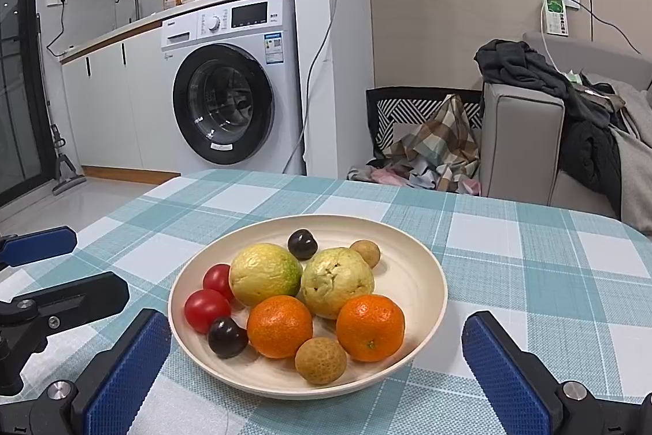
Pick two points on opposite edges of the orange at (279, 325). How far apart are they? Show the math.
Real size: about 3.9 cm
Opposite edges: (255, 349), (302, 303)
Size in pixels = sqrt((302 - 255)^2 + (349 - 303)^2) = 66 px
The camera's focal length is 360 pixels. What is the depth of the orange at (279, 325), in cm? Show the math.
Distance = focal length * real size / size in pixels = 360 * 3.9 / 66 = 21.3 cm
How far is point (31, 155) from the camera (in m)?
1.751
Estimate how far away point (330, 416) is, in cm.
17.5
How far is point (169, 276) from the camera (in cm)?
30.3
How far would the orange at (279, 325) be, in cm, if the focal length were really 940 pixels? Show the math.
Distance = focal length * real size / size in pixels = 940 * 3.9 / 66 = 55.5 cm
